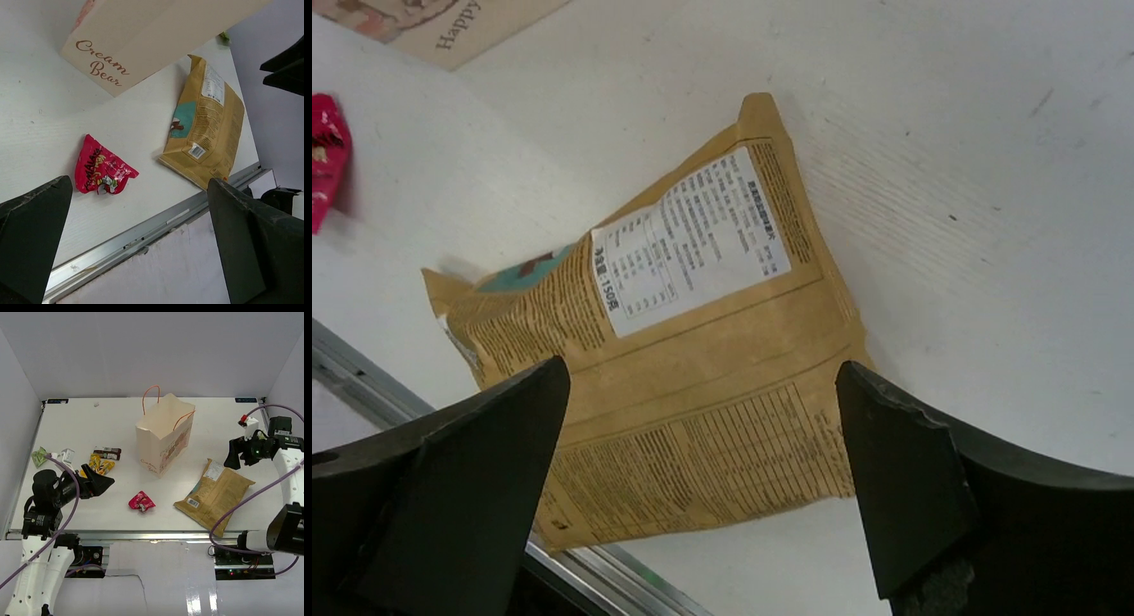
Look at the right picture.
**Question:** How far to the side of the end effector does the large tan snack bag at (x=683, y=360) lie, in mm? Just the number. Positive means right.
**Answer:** -13

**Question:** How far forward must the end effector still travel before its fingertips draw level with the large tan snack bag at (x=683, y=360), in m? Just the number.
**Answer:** 0.05

